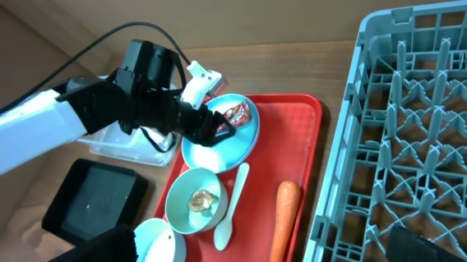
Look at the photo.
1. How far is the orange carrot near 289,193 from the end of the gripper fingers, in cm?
32.0 centimeters
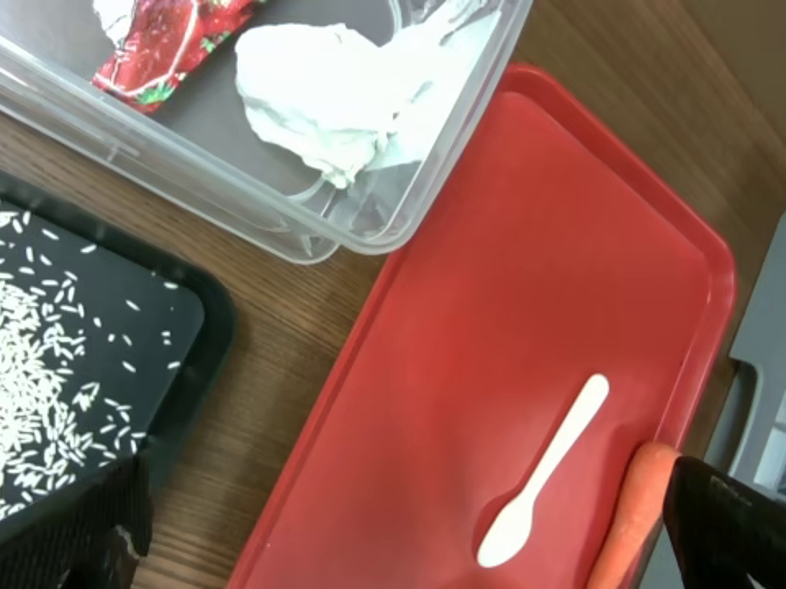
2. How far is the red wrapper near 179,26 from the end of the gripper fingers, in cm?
24.4 centimeters
